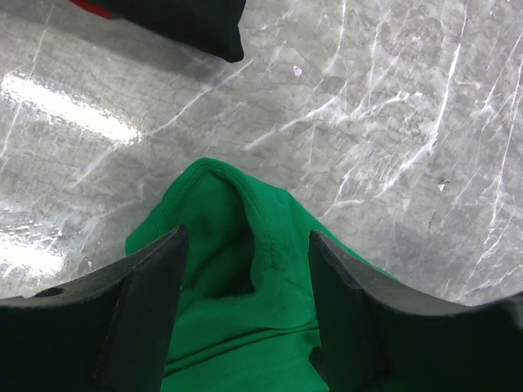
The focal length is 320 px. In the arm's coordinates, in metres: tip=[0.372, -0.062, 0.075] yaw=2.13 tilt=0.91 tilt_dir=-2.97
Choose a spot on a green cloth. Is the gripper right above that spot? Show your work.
Green cloth: pixel (246, 335)
Spot straight below the gripper: (214, 222)
Gap right in the image ≈ 0.022 m
Gap up in the image ≈ -0.075 m
Image right, in the arm's axes = (cos(yaw), sin(yaw)) = (cos(2.13), sin(2.13)) = (-0.531, 0.848)
Image up, in the arm's axes = (-sin(yaw), cos(yaw)) = (-0.848, -0.531)
Move = gap right × image right + gap up × image up = 0.022 × (-0.531, 0.848) + (-0.075) × (-0.848, -0.531) = (0.052, 0.058) m
Goal = tip + move = (0.372, -0.062) + (0.052, 0.058) = (0.424, -0.004) m
Length of the move = √(0.052² + 0.058²) = 0.078 m
Lined up (within 0.02 m)? 0.078 ≥ 0.02, so no
